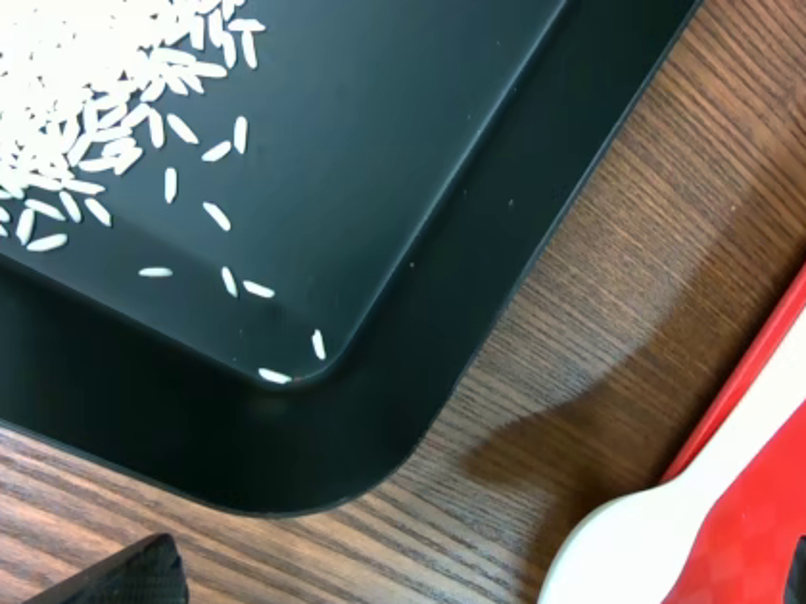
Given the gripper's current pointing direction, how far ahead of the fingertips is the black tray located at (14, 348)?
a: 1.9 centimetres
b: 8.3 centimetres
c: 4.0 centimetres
a
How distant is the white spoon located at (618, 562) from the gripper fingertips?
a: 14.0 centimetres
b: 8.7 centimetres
b
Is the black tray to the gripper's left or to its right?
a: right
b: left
b
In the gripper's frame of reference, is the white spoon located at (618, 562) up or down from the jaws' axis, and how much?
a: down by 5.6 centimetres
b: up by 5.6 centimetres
a
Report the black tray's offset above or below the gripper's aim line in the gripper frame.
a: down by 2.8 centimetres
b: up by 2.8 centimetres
b
